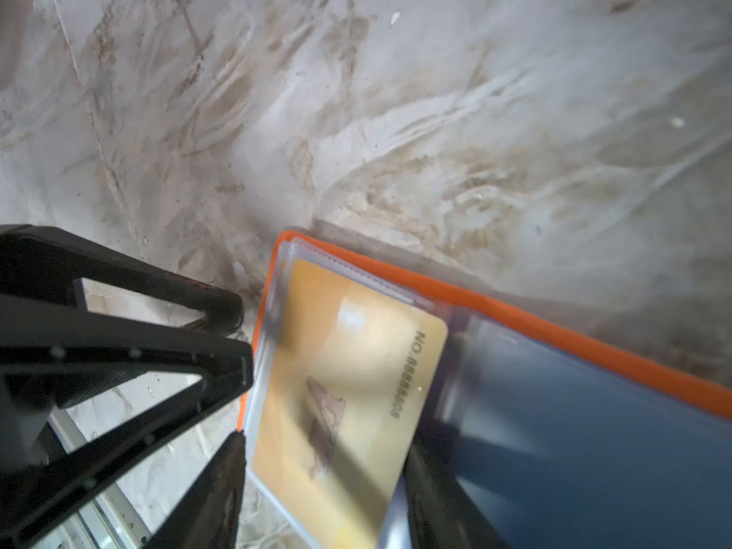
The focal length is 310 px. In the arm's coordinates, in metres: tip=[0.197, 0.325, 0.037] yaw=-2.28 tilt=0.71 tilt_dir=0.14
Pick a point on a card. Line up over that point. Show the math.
Card: pixel (348, 371)
Where the gripper would land: (331, 439)
Error right in the picture: about 0.006 m
Error up in the picture: about 0.022 m
Picture right, in the arm's axes = (cos(yaw), sin(yaw)) = (cos(-2.28), sin(-2.28)) = (-0.651, -0.759)
Picture up, in the arm's axes = (-sin(yaw), cos(yaw)) = (0.759, -0.651)
Move = error right * picture right + error up * picture up = 0.006 * (-0.651, -0.759) + 0.022 * (0.759, -0.651) = (0.013, -0.019) m
New position = tip + move = (0.197, 0.325) + (0.013, -0.019) = (0.210, 0.306) m
Length of the move = sqrt(0.013^2 + (-0.019)^2) = 0.023 m
Already lined up (within 0.02 m)? 0.023 >= 0.02, so no
